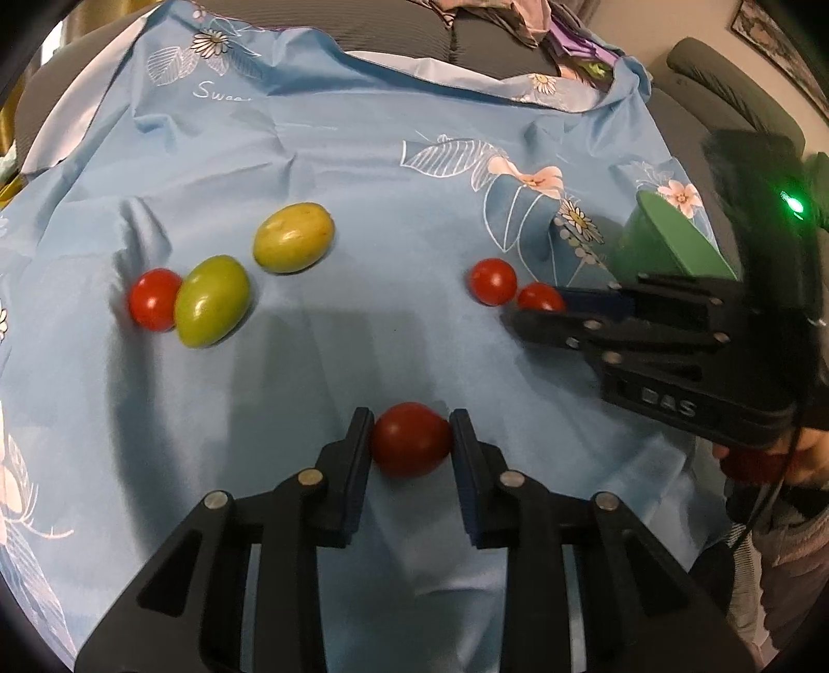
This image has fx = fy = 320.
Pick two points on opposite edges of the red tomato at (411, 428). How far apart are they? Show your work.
Real size ≈ 2.7 cm
Endpoints: (411, 402), (411, 477)
Apparent size = 477 - 402 = 75 px
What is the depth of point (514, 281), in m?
0.174
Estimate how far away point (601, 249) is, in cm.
27.0
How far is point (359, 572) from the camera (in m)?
0.096
